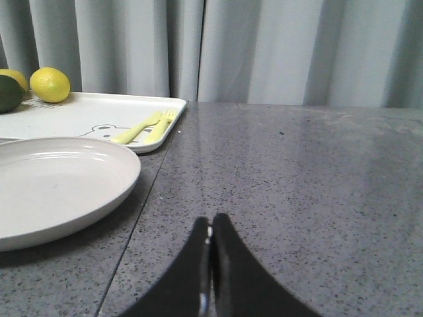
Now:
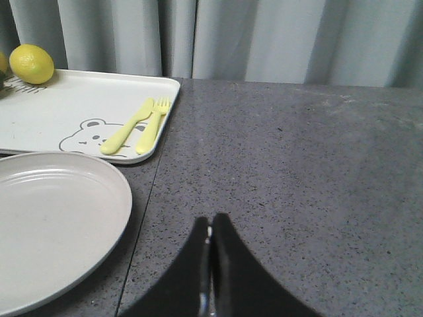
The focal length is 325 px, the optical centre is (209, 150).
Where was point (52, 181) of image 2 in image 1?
[64, 163]
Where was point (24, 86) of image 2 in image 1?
[41, 104]
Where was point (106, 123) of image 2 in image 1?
[116, 127]
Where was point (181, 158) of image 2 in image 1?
[187, 151]
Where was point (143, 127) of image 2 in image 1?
[151, 130]
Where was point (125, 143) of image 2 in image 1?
[134, 140]
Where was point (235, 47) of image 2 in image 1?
[237, 73]
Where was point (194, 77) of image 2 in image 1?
[199, 100]
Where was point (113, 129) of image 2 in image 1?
[123, 131]
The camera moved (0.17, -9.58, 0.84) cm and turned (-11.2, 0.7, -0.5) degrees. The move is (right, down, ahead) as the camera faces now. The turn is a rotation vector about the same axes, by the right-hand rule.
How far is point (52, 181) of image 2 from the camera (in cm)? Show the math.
Same point in image 1: (64, 163)
Lens distortion: small
Without the rotation = (64, 163) rotated by (11.2, -0.7, 0.5) degrees = (58, 98)
Disparity in y = 98 − 181 = -83 px
Pixels from centre = 98 − 150 = -52 px
Depth = (focal length × move down − pixels from centre × move ahead) / disparity = (325 × (-9.58) − (-52) × 0.84) / (-83) = (-3113.5 − (-43.68)) / (-83) = -3069.82 / (-83) = 37.0 cm
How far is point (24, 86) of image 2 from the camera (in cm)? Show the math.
Same point in image 1: (41, 104)
Lens distortion: small
Without the rotation = (41, 104) rotated by (11.2, -0.7, 0.5) degrees = (28, 34)
Disparity in y = 34 − 86 = -52 px
Pixels from centre = 34 − 150 = -116 px
Depth = (focal length × move down − pixels from centre × move ahead) / disparity = (325 × (-9.58) − (-116) × 0.84) / (-52) = (-3113.5 − (-97.44)) / (-52) = -3016.06 / (-52) = 58.0 cm
